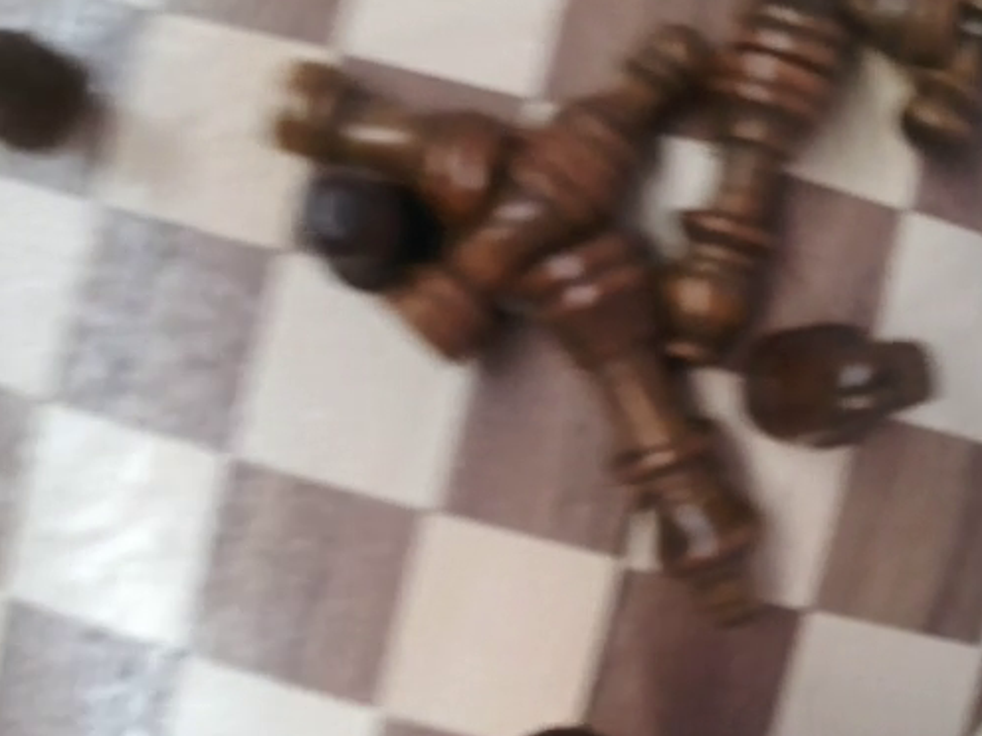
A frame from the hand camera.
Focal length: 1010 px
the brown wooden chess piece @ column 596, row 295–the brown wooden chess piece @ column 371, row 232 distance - 3cm.
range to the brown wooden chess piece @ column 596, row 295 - 13cm.
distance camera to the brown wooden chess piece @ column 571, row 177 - 13cm.
